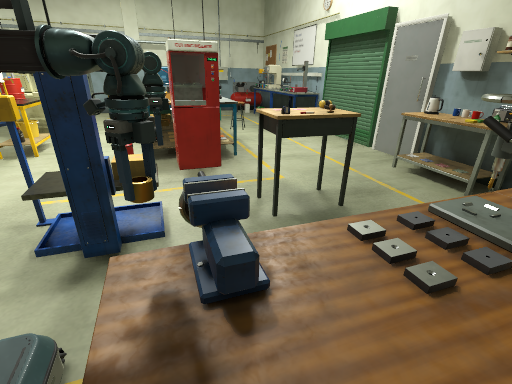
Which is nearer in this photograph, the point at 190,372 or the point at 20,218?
the point at 190,372

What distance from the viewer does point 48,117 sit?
159.9 cm

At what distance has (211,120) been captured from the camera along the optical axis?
3.710 metres

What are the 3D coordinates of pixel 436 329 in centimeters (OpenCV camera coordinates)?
(31.4, 23.9, 47.4)

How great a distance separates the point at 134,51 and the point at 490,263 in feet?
2.735

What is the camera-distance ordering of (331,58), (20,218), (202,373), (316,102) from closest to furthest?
1. (202,373)
2. (20,218)
3. (331,58)
4. (316,102)

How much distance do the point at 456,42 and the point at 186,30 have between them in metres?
7.773

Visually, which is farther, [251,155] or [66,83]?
[251,155]

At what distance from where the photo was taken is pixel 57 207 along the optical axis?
107.25 inches

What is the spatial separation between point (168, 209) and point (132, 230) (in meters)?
0.472

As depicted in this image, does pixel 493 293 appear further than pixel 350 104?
No

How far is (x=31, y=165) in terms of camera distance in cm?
389.9

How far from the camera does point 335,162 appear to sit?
4.326m

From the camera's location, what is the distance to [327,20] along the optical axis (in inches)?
242.70

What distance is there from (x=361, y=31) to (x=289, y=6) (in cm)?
369.5

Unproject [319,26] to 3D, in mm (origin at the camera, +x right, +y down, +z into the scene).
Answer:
(1507, -3929, 6473)

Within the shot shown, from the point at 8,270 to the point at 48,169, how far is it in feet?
7.824

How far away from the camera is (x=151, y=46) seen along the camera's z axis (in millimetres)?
8607

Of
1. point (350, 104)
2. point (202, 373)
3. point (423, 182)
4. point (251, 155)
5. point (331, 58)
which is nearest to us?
point (202, 373)

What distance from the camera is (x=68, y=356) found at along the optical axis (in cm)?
130.9

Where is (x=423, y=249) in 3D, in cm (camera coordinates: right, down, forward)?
(42.7, 14.6, 69.5)

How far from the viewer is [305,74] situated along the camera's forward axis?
6677mm

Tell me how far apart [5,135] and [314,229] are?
731.4 cm
